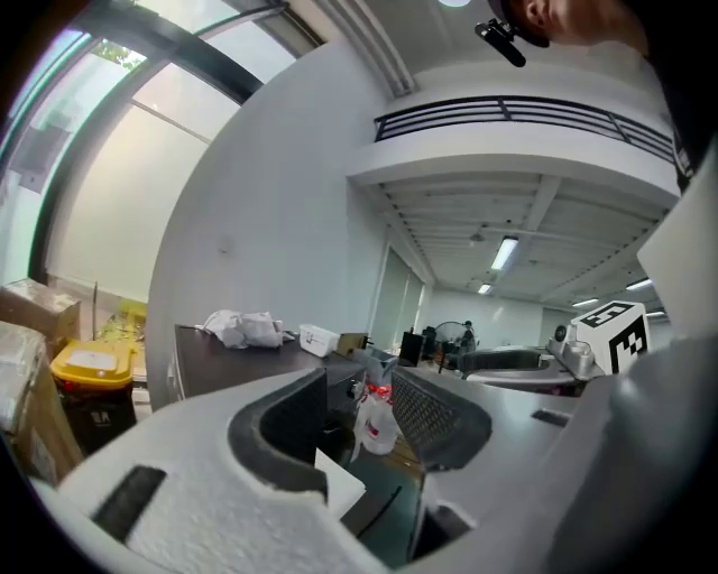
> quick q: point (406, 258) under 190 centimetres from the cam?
no
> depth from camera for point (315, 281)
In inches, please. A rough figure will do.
That's 60 inches.
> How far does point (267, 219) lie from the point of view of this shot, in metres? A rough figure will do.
Somewhere near 1.06 metres.
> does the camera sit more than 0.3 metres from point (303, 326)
yes
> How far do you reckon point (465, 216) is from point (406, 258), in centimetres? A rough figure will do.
176 centimetres or so.
